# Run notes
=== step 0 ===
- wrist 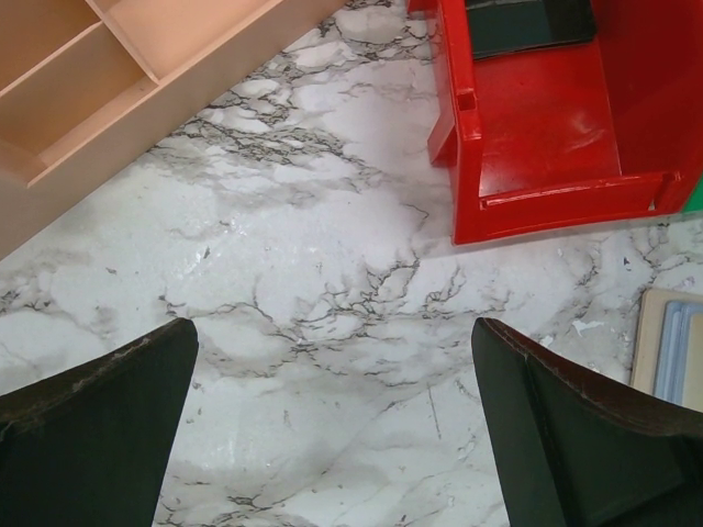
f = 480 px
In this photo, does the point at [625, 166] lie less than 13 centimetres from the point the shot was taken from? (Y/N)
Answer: N
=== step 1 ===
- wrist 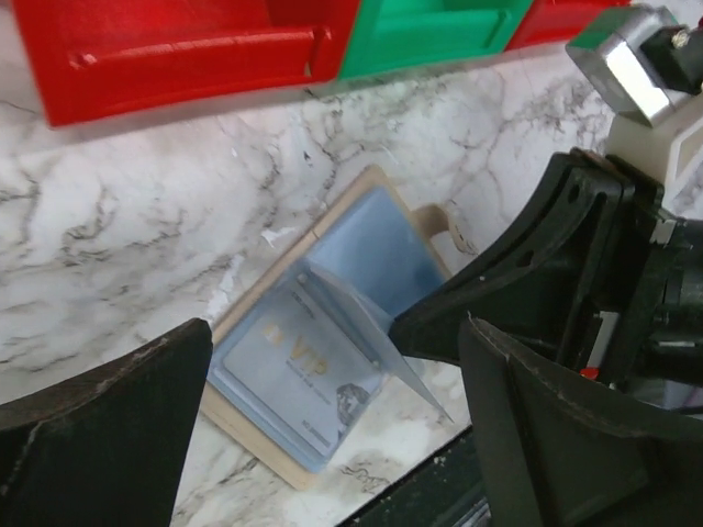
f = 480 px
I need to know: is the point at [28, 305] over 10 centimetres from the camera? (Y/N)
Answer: Y
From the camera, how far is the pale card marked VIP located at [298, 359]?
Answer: 25.5 centimetres
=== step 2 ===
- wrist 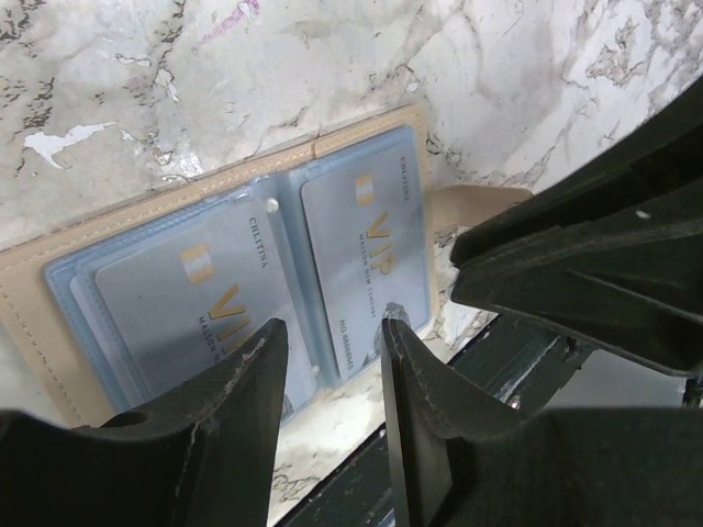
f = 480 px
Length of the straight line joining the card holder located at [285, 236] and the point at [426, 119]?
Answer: 8.6 centimetres
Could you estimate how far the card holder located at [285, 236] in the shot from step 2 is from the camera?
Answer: 16.5 centimetres
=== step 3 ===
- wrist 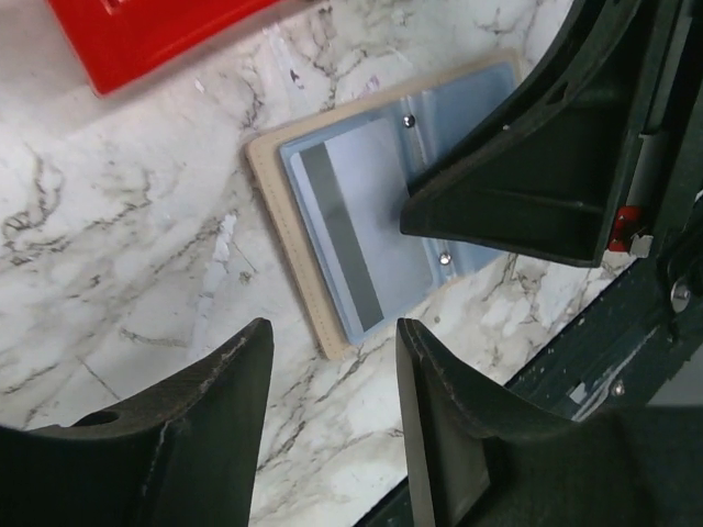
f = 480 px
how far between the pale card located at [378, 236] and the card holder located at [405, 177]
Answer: 3.2 centimetres
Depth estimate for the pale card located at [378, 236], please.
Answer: 21.8 centimetres
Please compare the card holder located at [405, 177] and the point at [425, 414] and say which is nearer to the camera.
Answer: The point at [425, 414]
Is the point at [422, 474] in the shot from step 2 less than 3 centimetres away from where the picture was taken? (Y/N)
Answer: N
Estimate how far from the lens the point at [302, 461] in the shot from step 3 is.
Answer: 22.4 centimetres
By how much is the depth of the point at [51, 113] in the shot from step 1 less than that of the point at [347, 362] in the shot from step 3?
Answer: 6.9 centimetres
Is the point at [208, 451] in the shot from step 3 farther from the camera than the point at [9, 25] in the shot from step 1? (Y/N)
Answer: N
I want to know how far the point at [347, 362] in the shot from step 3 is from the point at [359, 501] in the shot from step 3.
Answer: 7.8 centimetres
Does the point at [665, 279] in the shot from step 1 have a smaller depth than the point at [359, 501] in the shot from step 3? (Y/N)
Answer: Y
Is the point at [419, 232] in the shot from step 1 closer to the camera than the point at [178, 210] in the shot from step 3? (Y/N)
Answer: N
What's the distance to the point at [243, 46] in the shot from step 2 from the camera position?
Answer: 14.4 centimetres
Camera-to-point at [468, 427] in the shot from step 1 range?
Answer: 34.5 centimetres
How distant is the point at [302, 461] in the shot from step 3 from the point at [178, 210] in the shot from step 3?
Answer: 12.9 centimetres
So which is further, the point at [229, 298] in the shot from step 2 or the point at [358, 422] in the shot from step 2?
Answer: The point at [358, 422] in the shot from step 2
